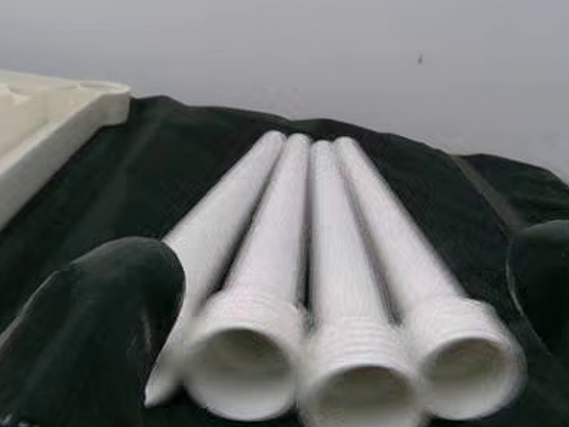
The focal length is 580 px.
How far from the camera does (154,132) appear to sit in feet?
1.749

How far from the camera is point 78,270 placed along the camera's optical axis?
8.0 cm

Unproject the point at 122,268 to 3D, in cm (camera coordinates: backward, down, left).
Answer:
(-8.1, 0.8, 2.3)

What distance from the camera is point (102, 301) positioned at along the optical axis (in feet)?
0.240

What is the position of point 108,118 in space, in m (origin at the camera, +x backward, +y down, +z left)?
(-0.530, -0.088, 0.161)

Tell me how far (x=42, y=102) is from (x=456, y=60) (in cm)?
44.0

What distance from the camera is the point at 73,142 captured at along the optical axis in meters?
0.457

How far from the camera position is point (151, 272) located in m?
0.086

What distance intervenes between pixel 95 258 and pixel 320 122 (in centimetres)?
58.1

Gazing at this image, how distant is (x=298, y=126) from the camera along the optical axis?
2.035 ft

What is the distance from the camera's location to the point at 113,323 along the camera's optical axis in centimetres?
7.2

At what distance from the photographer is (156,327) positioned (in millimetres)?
85

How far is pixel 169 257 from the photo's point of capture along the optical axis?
9.5 cm

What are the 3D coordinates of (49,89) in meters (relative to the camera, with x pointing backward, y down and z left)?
(-0.470, -0.101, 0.190)
